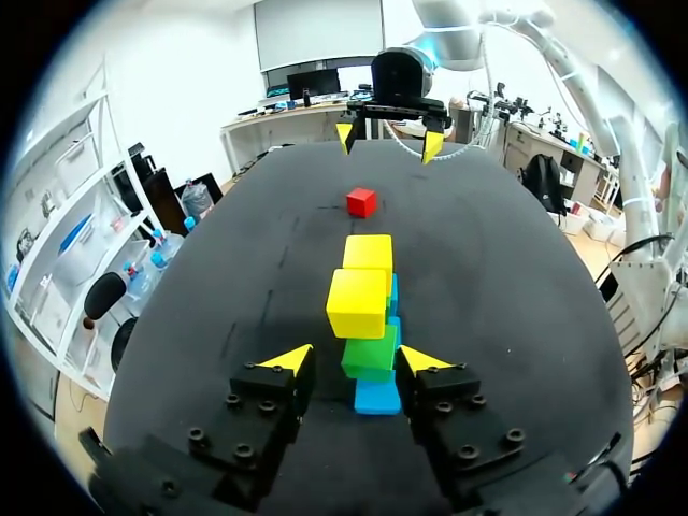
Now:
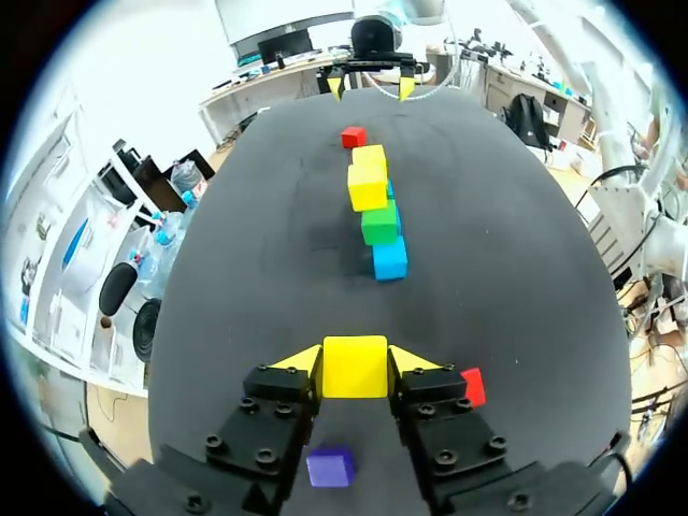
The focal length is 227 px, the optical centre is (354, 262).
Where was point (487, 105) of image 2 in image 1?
[505, 165]
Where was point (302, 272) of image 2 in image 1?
hidden
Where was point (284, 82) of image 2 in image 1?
[308, 120]
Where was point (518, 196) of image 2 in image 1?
[547, 293]
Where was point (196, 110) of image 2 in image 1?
[218, 133]
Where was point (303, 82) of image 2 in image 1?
[326, 124]
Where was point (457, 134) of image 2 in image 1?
[481, 207]
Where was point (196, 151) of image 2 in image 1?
[210, 175]
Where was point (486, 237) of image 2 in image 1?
[506, 356]
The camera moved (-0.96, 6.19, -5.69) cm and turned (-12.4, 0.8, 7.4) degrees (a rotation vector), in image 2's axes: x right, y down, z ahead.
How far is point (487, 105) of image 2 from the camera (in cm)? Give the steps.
Same point in image 1: (505, 165)
Lens distortion: too large to triangulate
Depth ≈ 146.2 cm
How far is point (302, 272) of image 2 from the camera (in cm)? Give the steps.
Same point in image 1: hidden, so can't triangulate
Depth ≈ 24.4 cm
